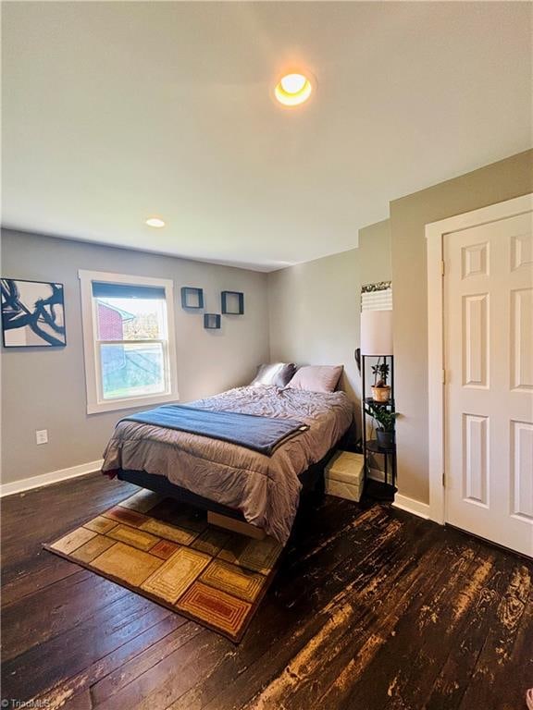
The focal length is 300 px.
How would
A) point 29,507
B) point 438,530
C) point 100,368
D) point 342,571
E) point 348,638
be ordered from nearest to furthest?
point 348,638, point 342,571, point 438,530, point 29,507, point 100,368

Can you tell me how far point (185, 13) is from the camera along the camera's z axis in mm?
946

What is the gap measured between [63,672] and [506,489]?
2.44 m

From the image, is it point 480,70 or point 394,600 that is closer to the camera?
point 480,70

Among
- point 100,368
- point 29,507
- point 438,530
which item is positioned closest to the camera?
point 438,530

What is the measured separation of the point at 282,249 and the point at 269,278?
4.08ft

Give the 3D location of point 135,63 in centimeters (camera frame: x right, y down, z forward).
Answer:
(-49, -110, 112)

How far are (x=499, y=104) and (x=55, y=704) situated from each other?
3.08 m

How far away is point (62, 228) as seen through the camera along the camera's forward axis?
2736 millimetres

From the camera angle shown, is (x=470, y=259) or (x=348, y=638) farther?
(x=470, y=259)

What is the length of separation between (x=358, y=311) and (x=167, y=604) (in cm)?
307

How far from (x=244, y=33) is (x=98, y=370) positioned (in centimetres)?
309

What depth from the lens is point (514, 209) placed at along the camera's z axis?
67.1 inches

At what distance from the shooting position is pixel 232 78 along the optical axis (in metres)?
1.19

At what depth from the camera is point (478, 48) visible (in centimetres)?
110

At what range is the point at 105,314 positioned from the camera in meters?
3.31

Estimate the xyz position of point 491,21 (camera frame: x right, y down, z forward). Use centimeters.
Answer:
(76, -112, 100)

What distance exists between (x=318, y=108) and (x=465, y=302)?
4.71 feet

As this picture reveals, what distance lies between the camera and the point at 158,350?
3730 millimetres

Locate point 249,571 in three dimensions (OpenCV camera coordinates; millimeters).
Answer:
(-99, 1251, 1720)

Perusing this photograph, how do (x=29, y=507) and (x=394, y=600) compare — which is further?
(x=29, y=507)

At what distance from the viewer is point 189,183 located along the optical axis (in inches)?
78.1

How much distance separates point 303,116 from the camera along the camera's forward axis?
4.62ft
